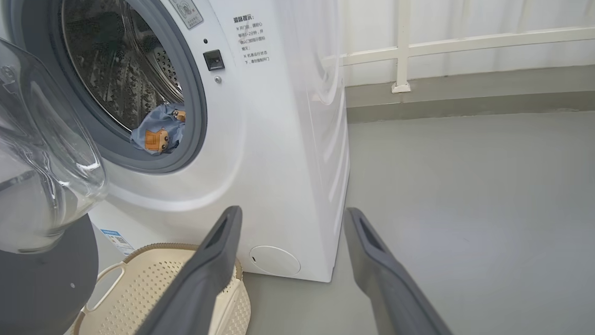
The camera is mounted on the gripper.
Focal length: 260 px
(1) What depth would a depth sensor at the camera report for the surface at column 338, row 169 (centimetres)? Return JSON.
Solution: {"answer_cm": 56.9}
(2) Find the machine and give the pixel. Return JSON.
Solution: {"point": [291, 215]}
